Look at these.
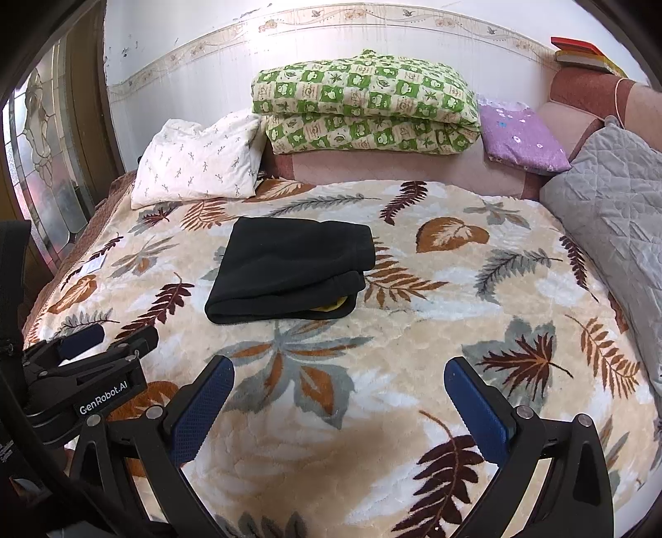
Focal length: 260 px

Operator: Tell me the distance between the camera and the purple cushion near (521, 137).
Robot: roughly 450 mm
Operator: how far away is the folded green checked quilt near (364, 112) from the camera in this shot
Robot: roughly 414 mm
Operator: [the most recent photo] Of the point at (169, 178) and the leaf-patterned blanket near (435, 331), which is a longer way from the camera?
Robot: the point at (169, 178)
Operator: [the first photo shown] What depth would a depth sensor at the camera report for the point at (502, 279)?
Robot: roughly 319 mm
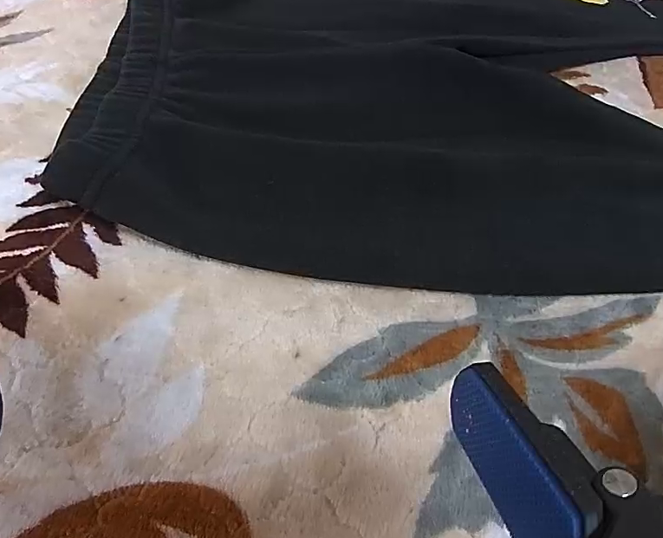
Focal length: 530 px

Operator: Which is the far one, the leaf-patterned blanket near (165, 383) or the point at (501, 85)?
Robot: the point at (501, 85)
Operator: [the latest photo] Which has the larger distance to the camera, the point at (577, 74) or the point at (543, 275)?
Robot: the point at (577, 74)
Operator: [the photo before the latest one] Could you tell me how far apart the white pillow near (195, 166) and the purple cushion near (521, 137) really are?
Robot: roughly 821 mm
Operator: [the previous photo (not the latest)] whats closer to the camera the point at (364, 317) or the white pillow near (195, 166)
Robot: the point at (364, 317)
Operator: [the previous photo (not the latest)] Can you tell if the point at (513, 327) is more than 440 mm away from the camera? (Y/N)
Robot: N
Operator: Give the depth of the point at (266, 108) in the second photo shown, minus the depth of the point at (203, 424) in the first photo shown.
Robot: 166 mm
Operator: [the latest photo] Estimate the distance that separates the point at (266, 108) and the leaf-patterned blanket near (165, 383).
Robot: roughly 135 mm
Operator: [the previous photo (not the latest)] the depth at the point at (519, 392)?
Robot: roughly 193 mm
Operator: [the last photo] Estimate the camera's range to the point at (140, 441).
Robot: roughly 163 mm
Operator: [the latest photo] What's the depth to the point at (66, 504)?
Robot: roughly 144 mm
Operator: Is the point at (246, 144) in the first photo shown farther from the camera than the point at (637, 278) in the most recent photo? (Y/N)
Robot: Y
